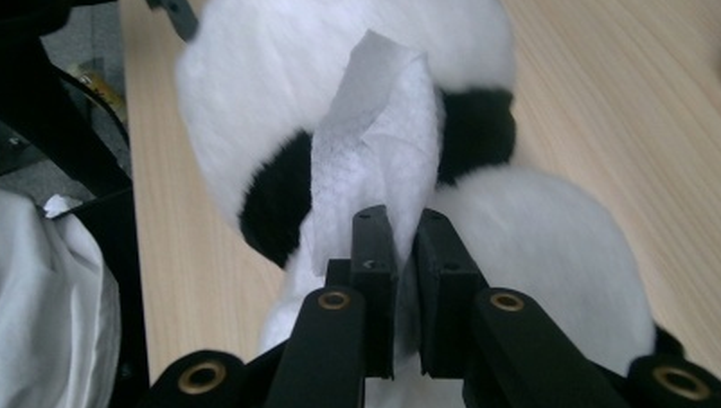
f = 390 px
The nearer to the camera, of the plush seen at 247,101 and the wipe seen at 382,128, is the wipe.
Pixel 232,175 is at a depth of 142mm.
Of pixel 635,67 and pixel 265,124, the lower depth value goes to pixel 265,124.
In the comparison between pixel 696,313 and pixel 610,405, the closer to the camera is pixel 610,405.
The depth of pixel 398,205 is 102mm.
The distance between the lens and pixel 213,153 is 144mm.
